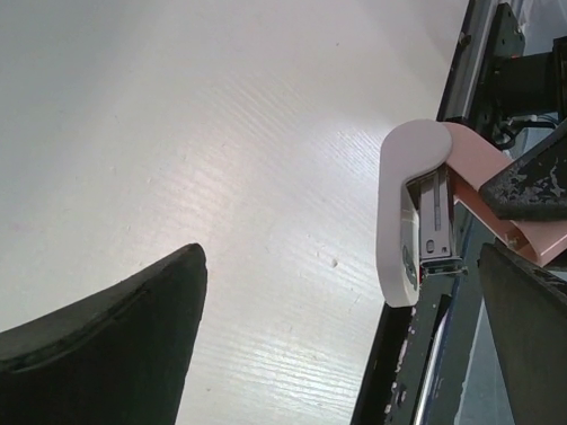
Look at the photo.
Is pixel 162,155 farther from the camera than pixel 3,423?
Options: Yes | No
Yes

Would you say pixel 43,264 or pixel 313,204 is farther from the camera?
Options: pixel 43,264 | pixel 313,204
pixel 313,204

What depth does the camera see pixel 441,357 at?
Options: 43.8 centimetres | 30.8 centimetres
43.8 centimetres

